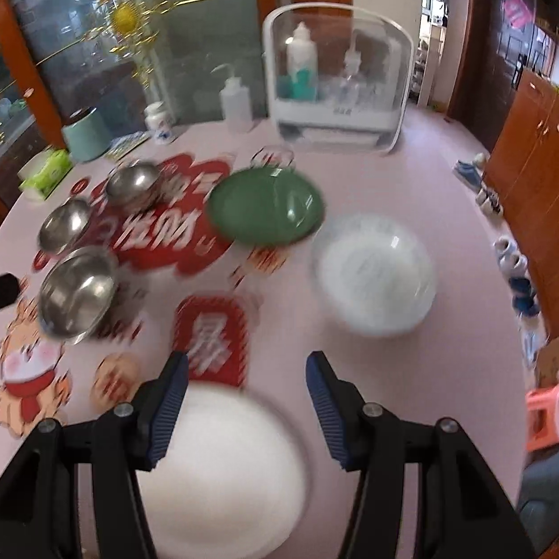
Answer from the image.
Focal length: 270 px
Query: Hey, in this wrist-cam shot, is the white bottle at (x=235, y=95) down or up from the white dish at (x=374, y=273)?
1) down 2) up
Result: 2
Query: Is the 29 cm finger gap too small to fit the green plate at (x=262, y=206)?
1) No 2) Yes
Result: 1
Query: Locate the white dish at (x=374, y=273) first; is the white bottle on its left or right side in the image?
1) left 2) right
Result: 1
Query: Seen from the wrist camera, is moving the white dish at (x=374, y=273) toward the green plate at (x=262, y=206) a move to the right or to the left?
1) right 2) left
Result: 2
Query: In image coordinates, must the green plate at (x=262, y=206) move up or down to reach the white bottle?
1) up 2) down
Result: 1
